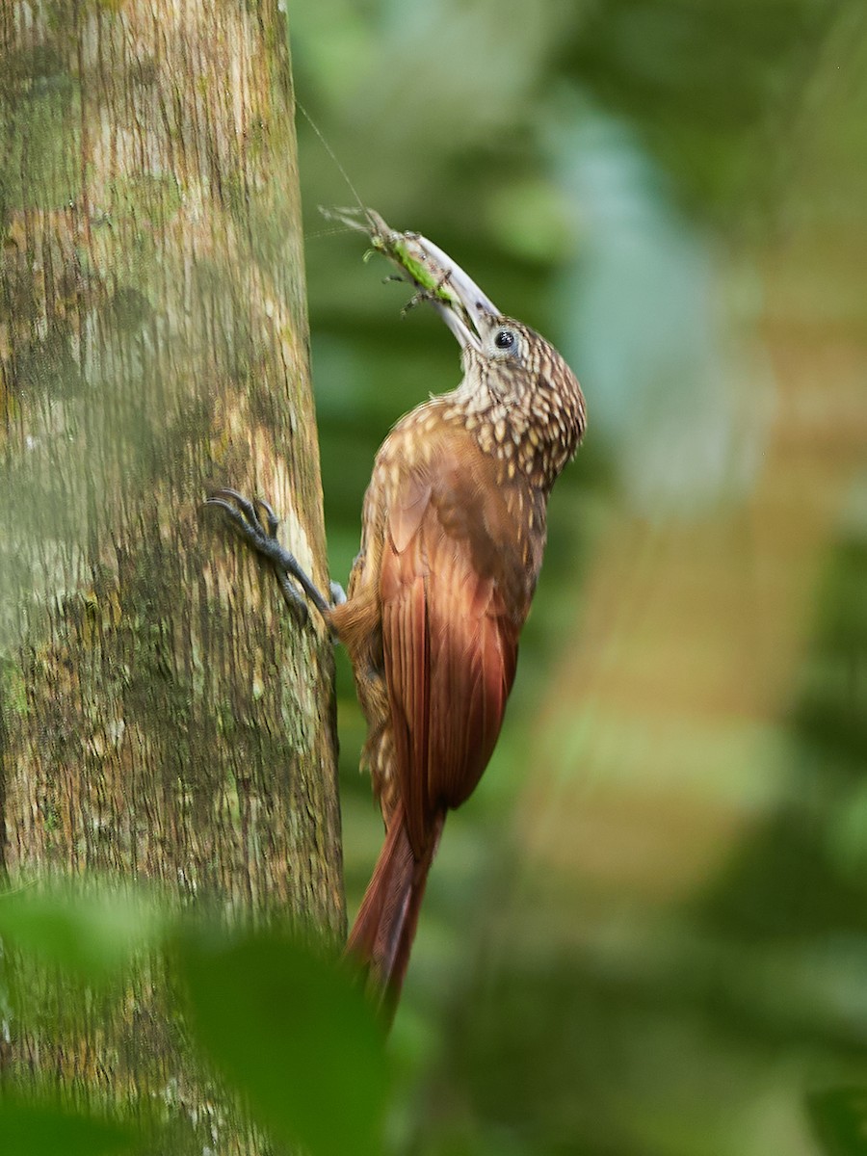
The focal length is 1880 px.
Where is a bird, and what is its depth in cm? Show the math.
Location: (440, 588)
Edge pixels: (377, 998), (486, 299)
Span in pixels = √((486 - 377)² + (998 - 299)²) = 707 px
Real span ≈ 19.5 cm
Depth = focal length × real span / span in pixels = 1880 × 19.5 / 707 = 51.9 cm
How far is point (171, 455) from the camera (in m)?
0.408
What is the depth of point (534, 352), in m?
0.582
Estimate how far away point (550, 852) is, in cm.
28.7
